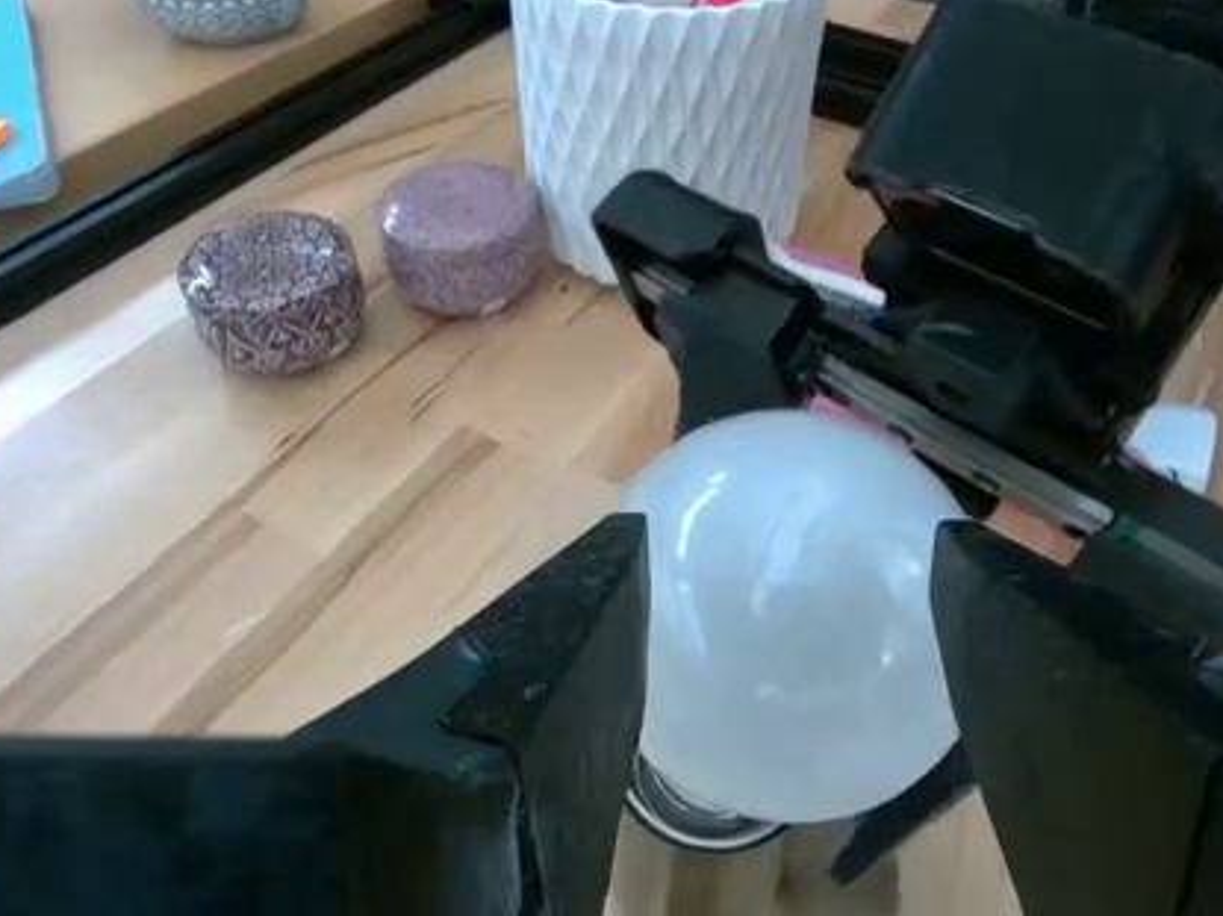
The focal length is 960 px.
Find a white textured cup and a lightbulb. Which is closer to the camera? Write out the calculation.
White textured cup: pixel (670, 89), depth ≈ 32.9 cm
Lightbulb: pixel (800, 714), depth ≈ 12.3 cm
Comparison: 12.3 < 32.9
Answer: lightbulb
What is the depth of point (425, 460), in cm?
33.0
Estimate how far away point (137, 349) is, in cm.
36.5
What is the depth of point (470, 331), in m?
0.380
